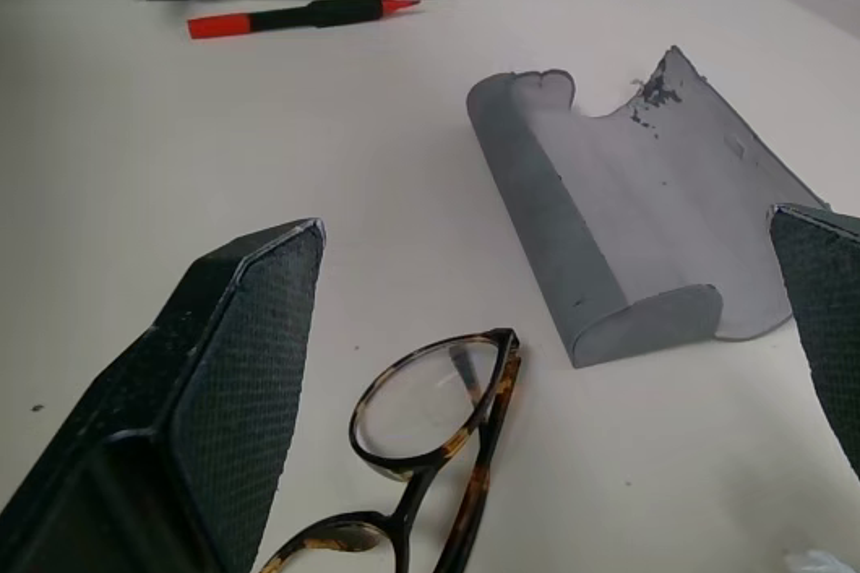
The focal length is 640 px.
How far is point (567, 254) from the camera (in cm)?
23.5
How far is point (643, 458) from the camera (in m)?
0.198
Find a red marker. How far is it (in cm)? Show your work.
Pixel: (330, 13)
Endpoints: (188, 27), (416, 4)
Apparent size = √((416 - 188)² + (27 - 4)²) = 229 px
True size ≈ 13.9 cm
Distance from the camera = focal length × true size / apparent size = 640 × 13.9 / 229 = 38.8 cm
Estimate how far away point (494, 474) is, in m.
0.189
